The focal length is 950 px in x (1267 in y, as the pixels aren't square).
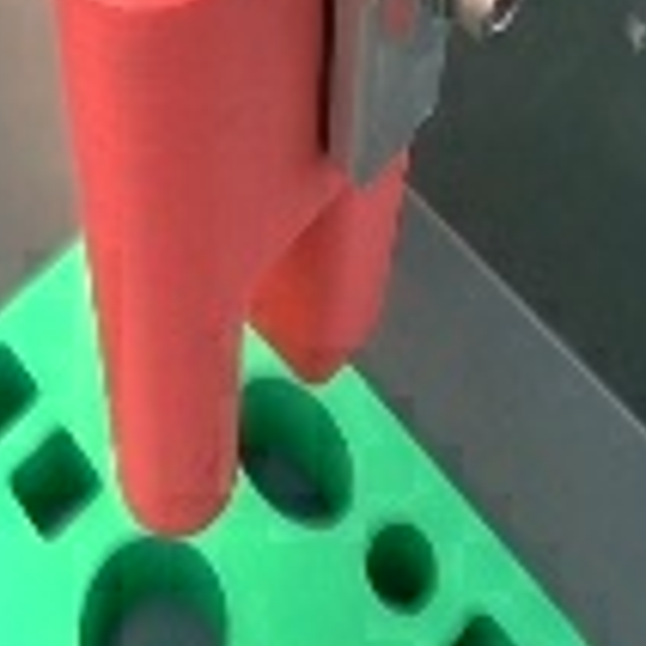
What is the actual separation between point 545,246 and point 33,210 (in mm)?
245

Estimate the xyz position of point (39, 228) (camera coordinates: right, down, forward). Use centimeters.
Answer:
(-13.8, -3.5, 45.2)

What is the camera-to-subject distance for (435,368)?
449 millimetres

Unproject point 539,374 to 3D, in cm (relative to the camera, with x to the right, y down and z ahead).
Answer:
(10.0, 1.8, 45.4)

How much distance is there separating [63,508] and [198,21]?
310 mm

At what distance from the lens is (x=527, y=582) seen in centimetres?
35.9

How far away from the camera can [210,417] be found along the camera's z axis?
0.153 meters

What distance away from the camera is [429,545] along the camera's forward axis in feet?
1.185

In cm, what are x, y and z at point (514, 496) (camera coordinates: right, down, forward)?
(8.3, 5.6, 42.7)

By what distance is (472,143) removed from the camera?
45.2 cm

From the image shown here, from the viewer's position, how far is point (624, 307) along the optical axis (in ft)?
1.409

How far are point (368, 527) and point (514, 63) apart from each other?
168 millimetres

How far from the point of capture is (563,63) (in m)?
0.404

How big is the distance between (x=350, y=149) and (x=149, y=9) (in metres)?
0.037

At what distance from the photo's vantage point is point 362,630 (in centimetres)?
34.4

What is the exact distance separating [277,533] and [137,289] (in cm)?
23.5

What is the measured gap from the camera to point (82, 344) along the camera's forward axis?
0.377 metres

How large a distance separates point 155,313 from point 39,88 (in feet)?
1.277
